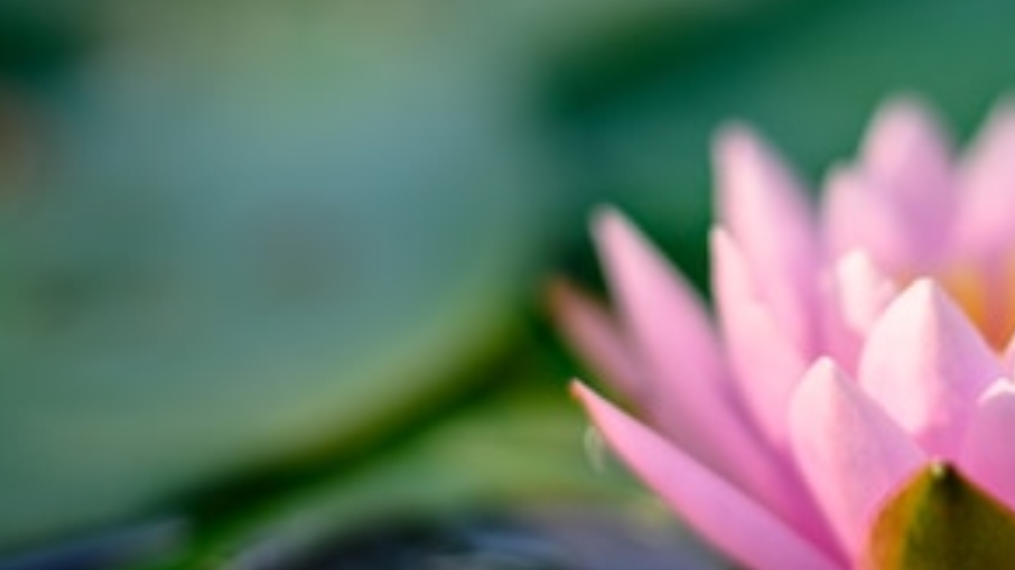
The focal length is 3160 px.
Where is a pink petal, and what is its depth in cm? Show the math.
Pixel: (680, 358)
Edge pixels: (603, 211), (764, 494)
Size in the image = √((764 - 603)² + (494 - 211)²) = 326 px
Physical size ≈ 4.0 cm
Depth = focal length × physical size / size in the image = 3160 × 4.0 / 326 = 38.8 cm
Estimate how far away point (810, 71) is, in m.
0.563
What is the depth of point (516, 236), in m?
0.507
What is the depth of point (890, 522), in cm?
35.5
